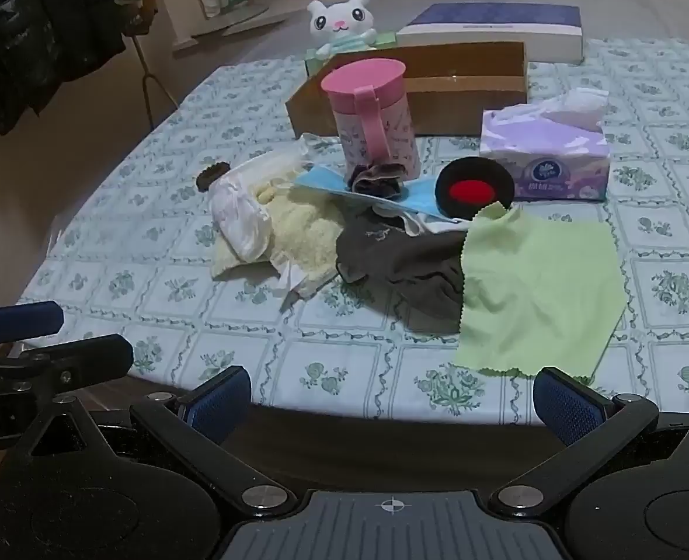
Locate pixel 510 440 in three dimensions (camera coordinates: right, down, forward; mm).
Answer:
(118, 118, 286)

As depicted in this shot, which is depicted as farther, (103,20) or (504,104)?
(103,20)

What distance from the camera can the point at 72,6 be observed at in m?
0.86

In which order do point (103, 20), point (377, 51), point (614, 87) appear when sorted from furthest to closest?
point (103, 20) → point (377, 51) → point (614, 87)

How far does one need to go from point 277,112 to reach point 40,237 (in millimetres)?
1140

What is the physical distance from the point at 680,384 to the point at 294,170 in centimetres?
46.6

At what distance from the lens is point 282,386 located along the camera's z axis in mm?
356

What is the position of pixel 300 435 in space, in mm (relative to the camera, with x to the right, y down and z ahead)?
(-39, 133, 357)

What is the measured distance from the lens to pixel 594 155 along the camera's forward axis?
1.189 feet

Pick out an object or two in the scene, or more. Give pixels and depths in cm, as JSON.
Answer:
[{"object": "tissue box", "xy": [549, 154], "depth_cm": 38.2}]

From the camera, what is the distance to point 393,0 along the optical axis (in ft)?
4.02

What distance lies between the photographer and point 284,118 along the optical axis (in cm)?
71.1

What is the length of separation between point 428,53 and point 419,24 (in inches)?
6.45

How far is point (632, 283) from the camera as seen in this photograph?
320 millimetres

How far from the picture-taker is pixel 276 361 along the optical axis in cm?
37.3

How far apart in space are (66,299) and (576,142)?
0.66 metres

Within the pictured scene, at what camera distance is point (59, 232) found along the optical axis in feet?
2.27

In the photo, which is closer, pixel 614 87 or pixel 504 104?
pixel 504 104
